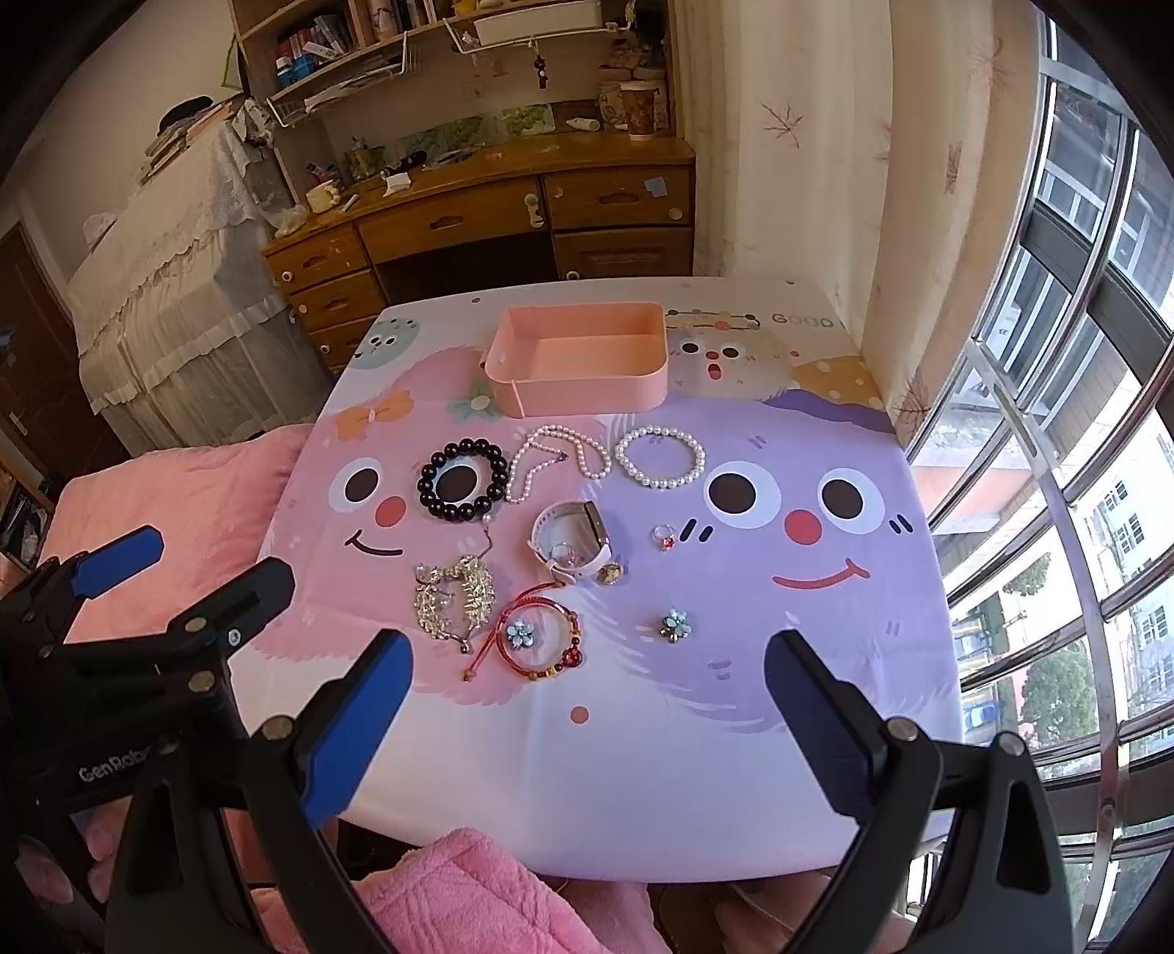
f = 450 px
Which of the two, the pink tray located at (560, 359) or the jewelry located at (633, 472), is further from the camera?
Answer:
the pink tray
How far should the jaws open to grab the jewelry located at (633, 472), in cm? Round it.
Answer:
approx. 8 cm
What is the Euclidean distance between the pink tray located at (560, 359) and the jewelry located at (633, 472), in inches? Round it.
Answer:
approx. 7 in
